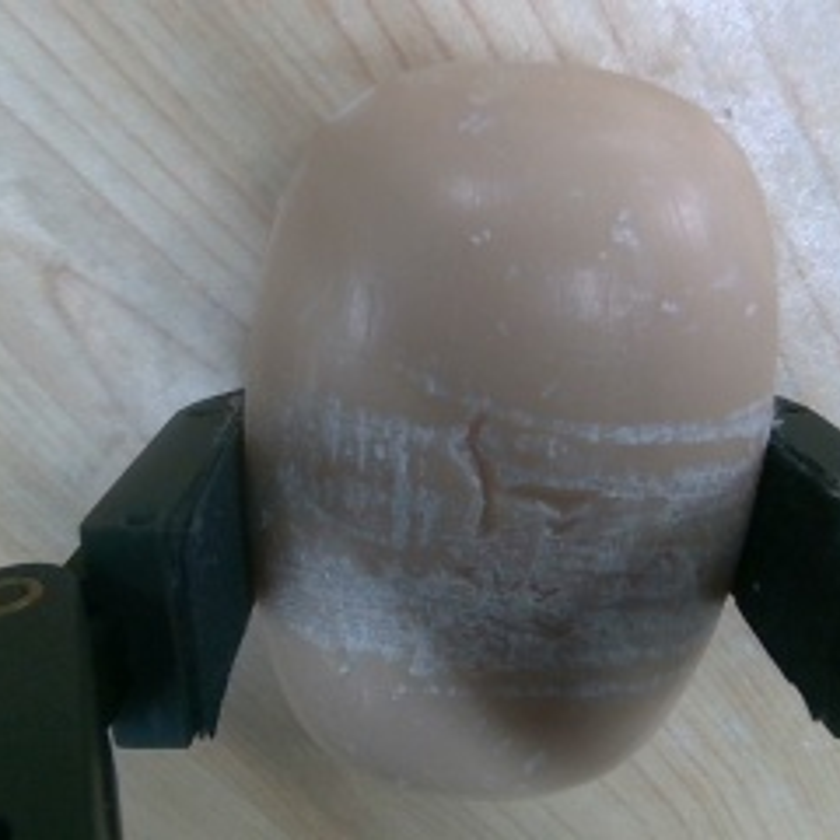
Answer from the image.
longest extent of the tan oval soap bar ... 7.4 cm
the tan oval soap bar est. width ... 5.2 cm
